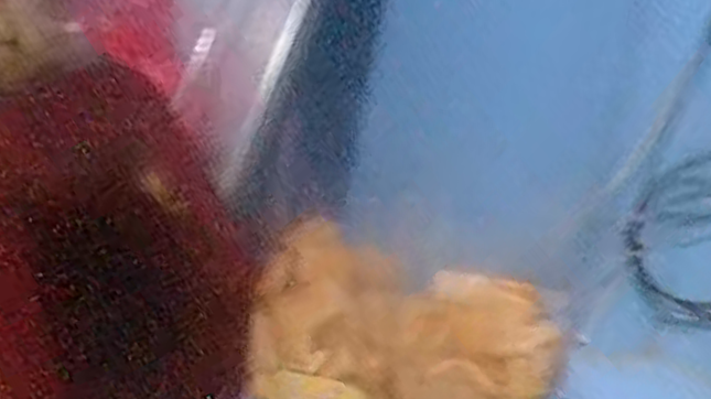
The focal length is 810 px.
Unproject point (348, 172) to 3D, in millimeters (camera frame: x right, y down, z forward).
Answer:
(-7, -29, 939)

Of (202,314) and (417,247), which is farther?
(417,247)

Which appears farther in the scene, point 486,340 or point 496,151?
point 496,151

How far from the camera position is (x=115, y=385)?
0.94 m

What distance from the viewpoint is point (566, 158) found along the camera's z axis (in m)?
0.99

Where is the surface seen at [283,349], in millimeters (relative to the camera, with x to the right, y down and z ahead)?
(-46, 98, 523)

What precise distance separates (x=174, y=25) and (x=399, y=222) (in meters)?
0.36

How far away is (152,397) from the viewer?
37.94 inches

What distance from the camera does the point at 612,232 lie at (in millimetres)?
864

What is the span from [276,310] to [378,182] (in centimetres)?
44.9

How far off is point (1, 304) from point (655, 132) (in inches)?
26.88

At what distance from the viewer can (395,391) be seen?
0.53m

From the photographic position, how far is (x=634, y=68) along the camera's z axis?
2.957 feet

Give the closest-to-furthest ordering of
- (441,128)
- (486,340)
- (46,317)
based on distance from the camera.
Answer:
(486,340) → (46,317) → (441,128)

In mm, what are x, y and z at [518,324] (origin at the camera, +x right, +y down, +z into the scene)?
(100, 77, 489)

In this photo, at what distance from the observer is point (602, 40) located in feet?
2.92

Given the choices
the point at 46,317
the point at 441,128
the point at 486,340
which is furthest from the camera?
the point at 441,128

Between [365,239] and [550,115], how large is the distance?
268 mm

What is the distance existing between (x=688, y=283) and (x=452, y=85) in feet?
1.13

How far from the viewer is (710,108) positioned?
0.79 m

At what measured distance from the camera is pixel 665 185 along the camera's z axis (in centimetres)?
82.6

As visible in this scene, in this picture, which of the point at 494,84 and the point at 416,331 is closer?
the point at 416,331

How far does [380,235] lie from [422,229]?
0.06 m
